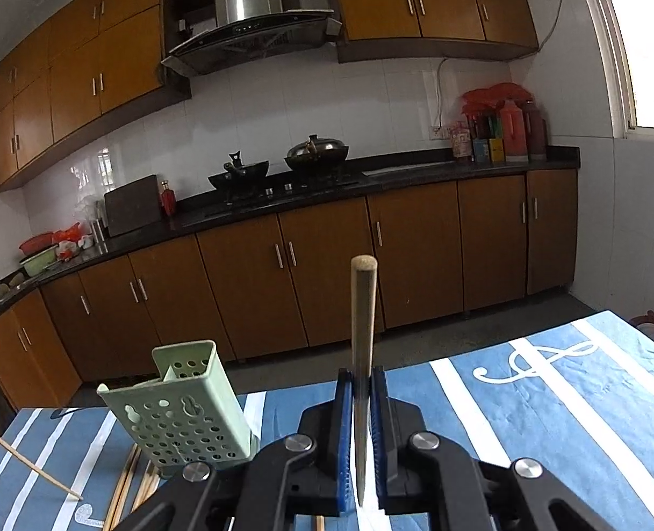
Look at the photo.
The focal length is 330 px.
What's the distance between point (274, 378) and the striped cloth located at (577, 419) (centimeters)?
139.7 cm.
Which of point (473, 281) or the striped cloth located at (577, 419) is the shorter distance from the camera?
The striped cloth located at (577, 419).
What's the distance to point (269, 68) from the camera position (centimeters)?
170.7 cm.
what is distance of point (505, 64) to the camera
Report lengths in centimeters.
170.0 cm.
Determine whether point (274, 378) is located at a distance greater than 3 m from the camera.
No.
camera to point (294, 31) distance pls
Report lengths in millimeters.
1386 mm.
